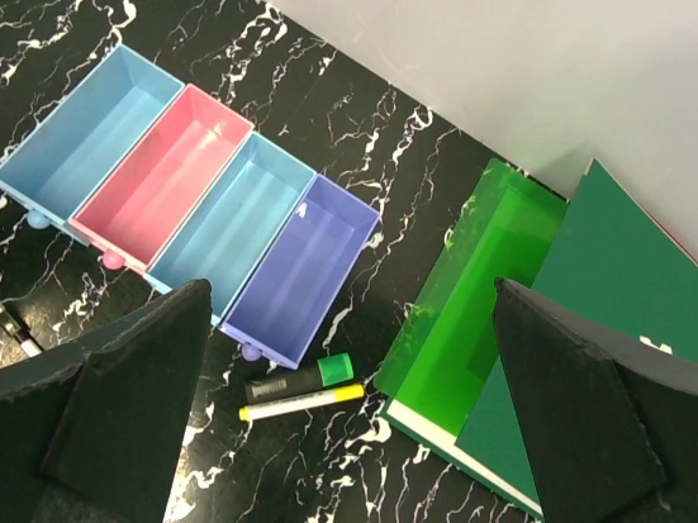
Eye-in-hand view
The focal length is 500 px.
Horizontal direction for moving the blue bin @ column 279, row 310 to the pink bin @ column 141, row 205? (left/right) left
Which lateral direction in the image, right or left, should the blue plastic box @ column 226, row 237 be shifted to align with the gripper? right
When the blue bin @ column 279, row 310 is moved to the pink bin @ column 141, row 205, is the motion up or down in the image? up
